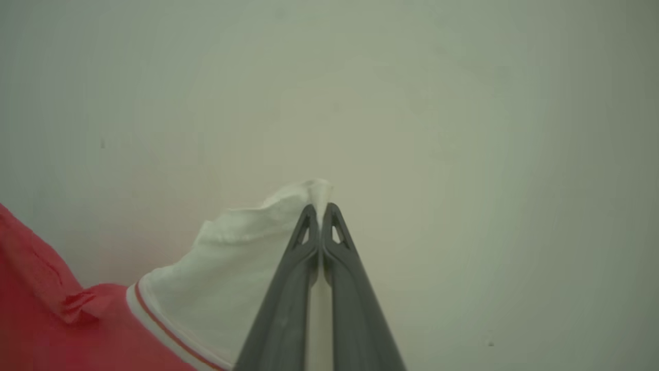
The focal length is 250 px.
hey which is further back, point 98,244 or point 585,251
point 98,244
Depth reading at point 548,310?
11.5 inches
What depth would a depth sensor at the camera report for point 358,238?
12.5 inches
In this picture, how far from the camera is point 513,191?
11.5 inches
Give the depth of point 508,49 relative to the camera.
11.2 inches
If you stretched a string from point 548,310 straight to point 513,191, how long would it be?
5.9 inches
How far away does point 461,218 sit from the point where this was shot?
11.8 inches
